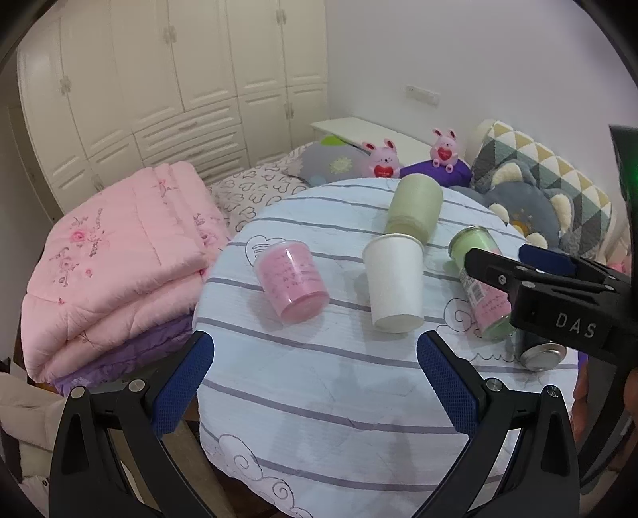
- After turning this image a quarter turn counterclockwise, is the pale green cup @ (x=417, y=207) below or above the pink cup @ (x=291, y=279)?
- Above.
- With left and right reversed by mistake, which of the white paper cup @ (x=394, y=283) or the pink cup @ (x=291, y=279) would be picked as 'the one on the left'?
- The white paper cup.
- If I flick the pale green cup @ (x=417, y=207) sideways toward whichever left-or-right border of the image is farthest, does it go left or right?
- Left.
